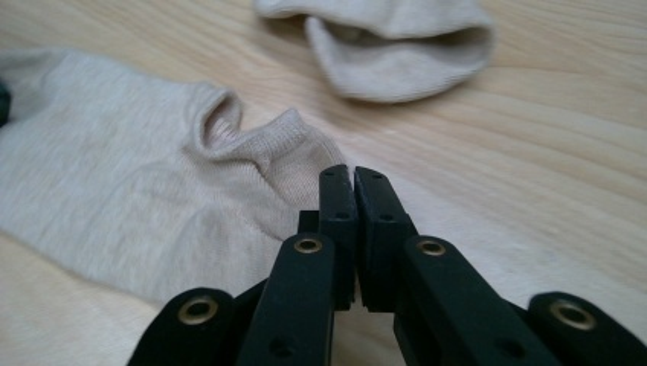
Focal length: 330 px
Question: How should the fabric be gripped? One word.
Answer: Gently

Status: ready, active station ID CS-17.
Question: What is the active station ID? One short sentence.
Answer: The active station ID is CS-17.

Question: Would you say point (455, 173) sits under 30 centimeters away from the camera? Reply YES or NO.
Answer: YES

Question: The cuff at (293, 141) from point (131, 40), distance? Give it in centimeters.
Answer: 11.3

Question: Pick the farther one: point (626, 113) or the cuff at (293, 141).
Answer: point (626, 113)

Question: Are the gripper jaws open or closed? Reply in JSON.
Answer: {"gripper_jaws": "closed"}

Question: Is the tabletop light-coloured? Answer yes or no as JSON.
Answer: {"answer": "yes"}

